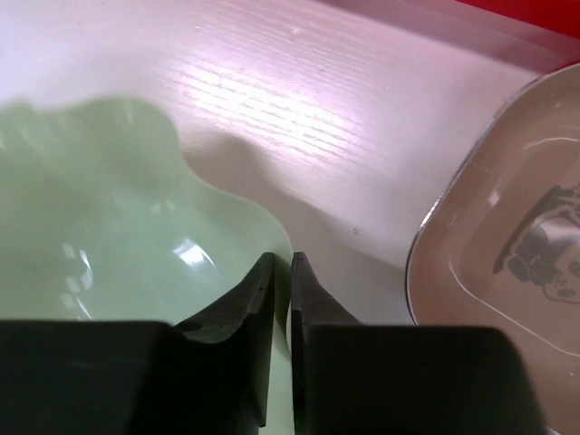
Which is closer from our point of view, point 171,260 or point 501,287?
point 501,287

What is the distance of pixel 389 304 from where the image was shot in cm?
19.1

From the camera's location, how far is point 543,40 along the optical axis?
16.1 cm

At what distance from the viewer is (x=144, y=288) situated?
0.208 meters

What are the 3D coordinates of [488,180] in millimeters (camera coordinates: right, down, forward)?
(92, -17, 171)

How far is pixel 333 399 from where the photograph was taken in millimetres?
29

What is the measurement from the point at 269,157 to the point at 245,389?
14.5 centimetres

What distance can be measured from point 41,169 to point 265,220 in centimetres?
13.2

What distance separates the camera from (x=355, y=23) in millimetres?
176

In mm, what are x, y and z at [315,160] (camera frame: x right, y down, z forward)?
(9, -29, 189)

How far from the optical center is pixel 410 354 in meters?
0.032

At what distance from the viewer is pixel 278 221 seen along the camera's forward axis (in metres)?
0.197

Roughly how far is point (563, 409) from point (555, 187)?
10.8 centimetres

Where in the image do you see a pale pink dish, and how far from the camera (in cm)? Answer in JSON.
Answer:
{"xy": [507, 227], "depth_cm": 17.3}

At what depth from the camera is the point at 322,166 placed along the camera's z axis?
0.188 meters

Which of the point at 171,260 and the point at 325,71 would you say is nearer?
the point at 325,71

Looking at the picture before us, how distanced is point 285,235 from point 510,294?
11.7 centimetres
